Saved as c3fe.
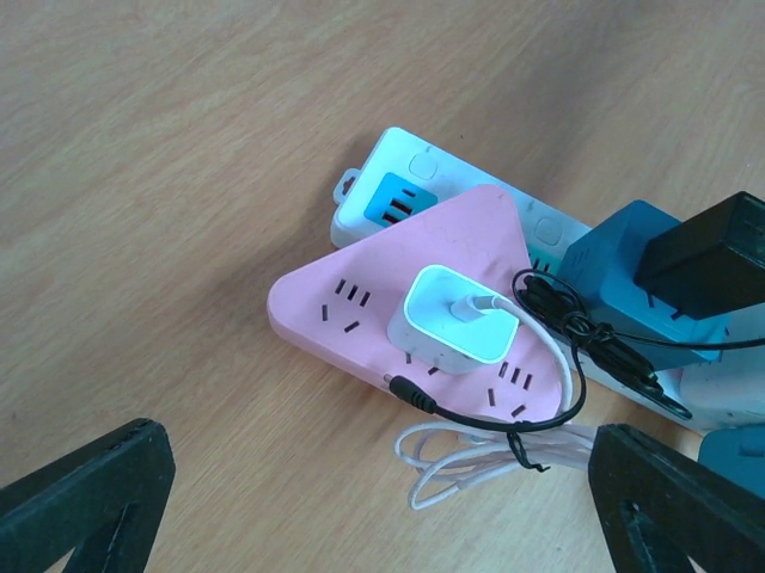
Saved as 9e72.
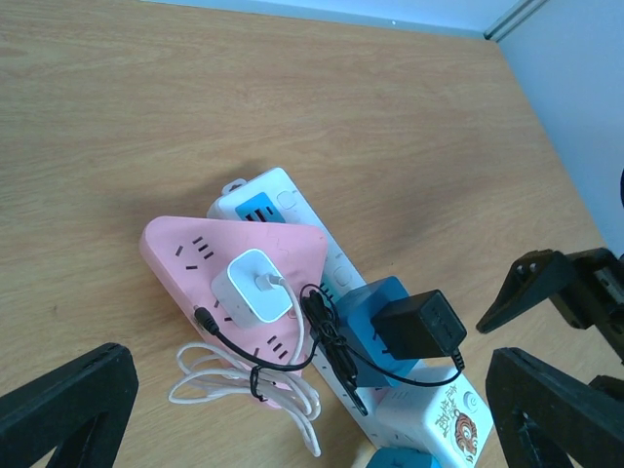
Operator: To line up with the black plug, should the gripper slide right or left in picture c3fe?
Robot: right
